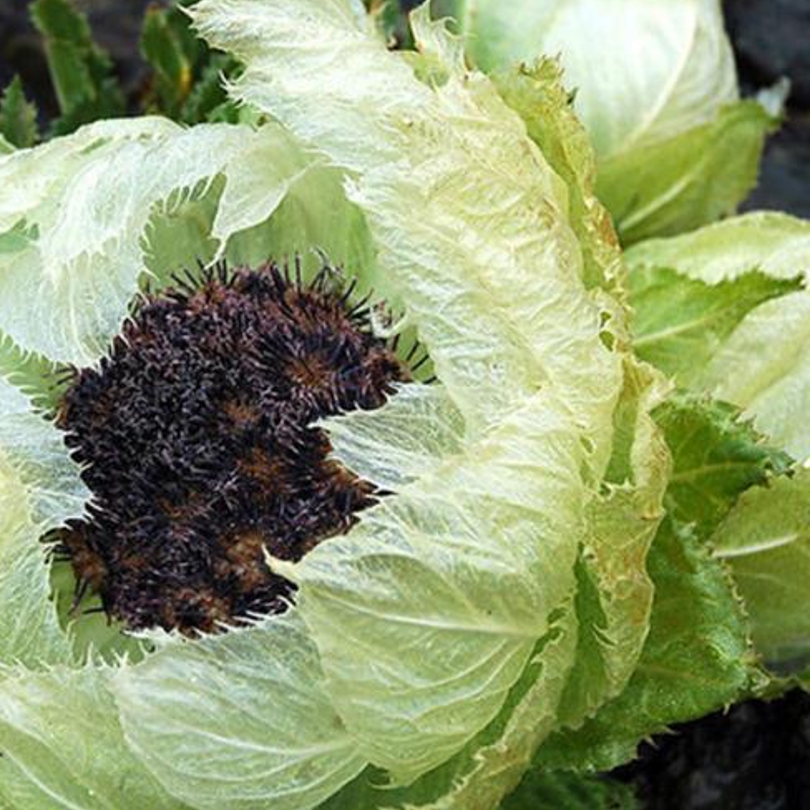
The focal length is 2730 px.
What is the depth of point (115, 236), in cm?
38.9
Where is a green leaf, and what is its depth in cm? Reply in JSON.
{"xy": [673, 658], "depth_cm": 38.3}
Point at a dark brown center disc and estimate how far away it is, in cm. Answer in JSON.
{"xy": [219, 444], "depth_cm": 39.6}
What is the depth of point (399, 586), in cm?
36.1
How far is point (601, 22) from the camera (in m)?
0.476
